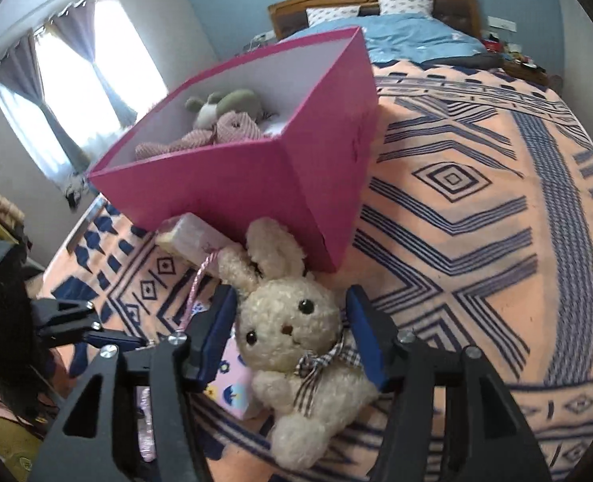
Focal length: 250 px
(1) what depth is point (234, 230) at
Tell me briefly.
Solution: Approximately 0.161 m.
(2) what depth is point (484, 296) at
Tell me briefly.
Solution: Approximately 0.116 m.
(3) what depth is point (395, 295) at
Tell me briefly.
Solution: Approximately 0.141 m.
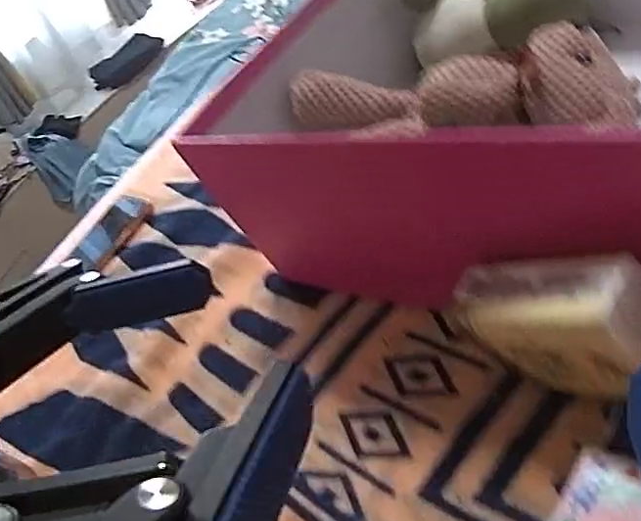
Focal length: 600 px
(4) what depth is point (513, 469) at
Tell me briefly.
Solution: Approximately 0.203 m.
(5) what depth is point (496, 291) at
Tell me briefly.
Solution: Approximately 0.188 m.
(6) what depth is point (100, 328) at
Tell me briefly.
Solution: Approximately 0.207 m.
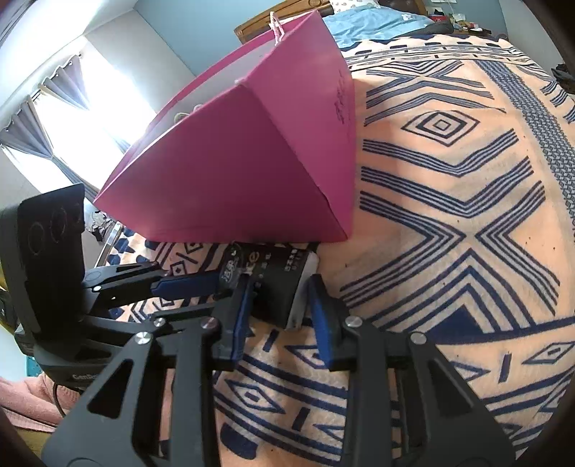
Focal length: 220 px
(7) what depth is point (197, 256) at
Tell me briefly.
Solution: Approximately 0.206 m.
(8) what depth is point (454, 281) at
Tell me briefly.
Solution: Approximately 0.083 m.
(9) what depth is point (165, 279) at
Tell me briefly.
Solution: Approximately 0.143 m.
